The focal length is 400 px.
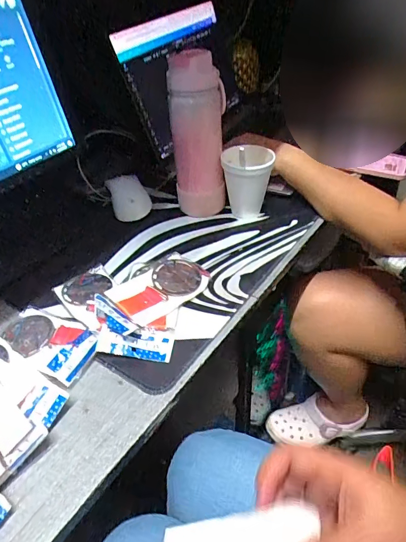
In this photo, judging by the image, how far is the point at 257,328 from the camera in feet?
2.432

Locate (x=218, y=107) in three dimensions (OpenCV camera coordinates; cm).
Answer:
(2.2, -23.4, 57.4)

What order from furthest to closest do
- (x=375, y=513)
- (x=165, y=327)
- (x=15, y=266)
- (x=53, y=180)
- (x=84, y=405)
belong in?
(x=53, y=180) → (x=15, y=266) → (x=165, y=327) → (x=84, y=405) → (x=375, y=513)

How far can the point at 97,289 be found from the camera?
1.695 ft

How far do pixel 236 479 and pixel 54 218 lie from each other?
0.433m

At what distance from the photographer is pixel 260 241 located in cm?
58.0

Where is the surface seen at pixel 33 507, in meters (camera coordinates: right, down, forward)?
(-0.137, 0.192, 0.327)

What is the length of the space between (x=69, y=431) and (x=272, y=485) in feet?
0.660

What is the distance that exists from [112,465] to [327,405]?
68.8 centimetres

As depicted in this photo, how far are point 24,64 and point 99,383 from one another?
470 mm

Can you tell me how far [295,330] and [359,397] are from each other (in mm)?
319

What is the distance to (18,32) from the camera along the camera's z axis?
1.851 ft

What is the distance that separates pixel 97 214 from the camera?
0.642 meters

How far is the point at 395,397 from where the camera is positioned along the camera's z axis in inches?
34.09

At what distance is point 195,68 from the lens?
0.526 meters

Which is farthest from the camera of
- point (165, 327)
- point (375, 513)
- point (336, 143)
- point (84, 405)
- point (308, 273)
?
point (336, 143)

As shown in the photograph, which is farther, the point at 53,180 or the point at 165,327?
the point at 53,180

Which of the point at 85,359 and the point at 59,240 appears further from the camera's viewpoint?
the point at 59,240

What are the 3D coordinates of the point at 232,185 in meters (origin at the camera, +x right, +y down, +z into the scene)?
(0.044, -0.125, 0.592)

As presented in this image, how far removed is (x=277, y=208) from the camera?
0.634 m

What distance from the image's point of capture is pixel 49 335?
46.5 centimetres

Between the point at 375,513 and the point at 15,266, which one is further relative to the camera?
the point at 15,266

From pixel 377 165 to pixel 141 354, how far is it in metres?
0.572
